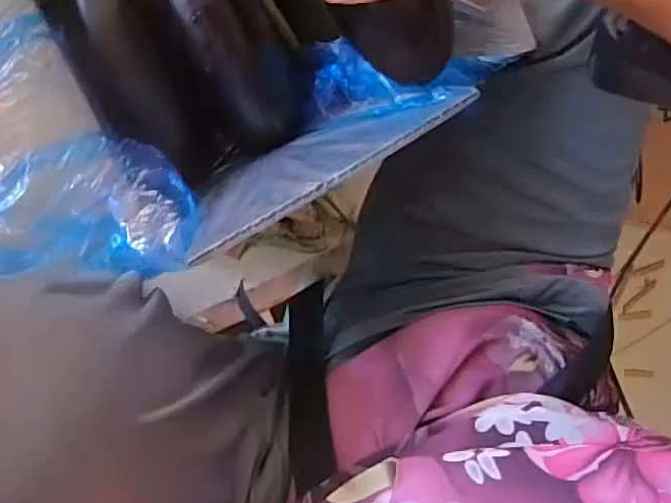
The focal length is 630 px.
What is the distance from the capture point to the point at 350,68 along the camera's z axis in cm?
36.3

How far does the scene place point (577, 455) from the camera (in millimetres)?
241

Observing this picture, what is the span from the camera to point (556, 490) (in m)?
0.240

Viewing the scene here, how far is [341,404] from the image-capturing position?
369 mm

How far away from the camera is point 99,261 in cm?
31.6

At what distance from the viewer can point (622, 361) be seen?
0.993m

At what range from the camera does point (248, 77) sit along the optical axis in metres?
0.372

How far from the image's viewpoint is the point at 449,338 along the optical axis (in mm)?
374
